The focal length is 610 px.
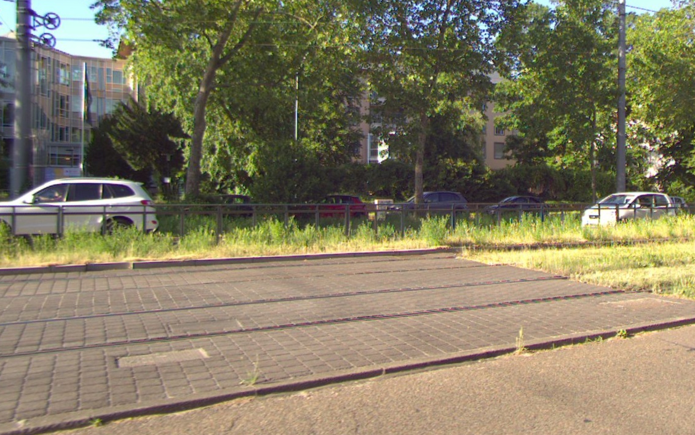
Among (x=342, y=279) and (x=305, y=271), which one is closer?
(x=342, y=279)

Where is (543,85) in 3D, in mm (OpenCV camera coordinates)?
(11428, -7419, 33975)

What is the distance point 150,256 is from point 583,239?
9.85 metres

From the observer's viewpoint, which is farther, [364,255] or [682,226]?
[682,226]

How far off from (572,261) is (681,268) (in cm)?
176

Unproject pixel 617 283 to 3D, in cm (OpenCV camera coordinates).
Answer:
(381, 91, 823)

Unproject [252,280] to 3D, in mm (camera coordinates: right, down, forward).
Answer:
(-1267, 826, 8585)

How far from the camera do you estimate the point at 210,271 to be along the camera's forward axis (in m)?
9.66

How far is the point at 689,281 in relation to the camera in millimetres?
7655

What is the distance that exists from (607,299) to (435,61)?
70.5ft

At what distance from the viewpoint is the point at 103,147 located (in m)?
61.7

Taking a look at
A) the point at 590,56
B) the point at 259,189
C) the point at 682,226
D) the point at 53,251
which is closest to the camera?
the point at 53,251

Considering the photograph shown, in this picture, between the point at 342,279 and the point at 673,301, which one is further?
the point at 342,279

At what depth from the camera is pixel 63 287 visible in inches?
320

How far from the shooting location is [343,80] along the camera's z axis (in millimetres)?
60887

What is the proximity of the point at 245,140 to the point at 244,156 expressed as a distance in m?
1.12

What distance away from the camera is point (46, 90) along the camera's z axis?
70909 mm

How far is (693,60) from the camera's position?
32.8m

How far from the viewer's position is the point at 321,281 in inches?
333

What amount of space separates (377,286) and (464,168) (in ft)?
121

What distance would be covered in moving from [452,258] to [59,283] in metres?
6.24

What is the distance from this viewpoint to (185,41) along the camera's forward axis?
36.6 metres

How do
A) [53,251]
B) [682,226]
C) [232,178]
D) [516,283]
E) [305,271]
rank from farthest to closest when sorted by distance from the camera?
1. [232,178]
2. [682,226]
3. [53,251]
4. [305,271]
5. [516,283]
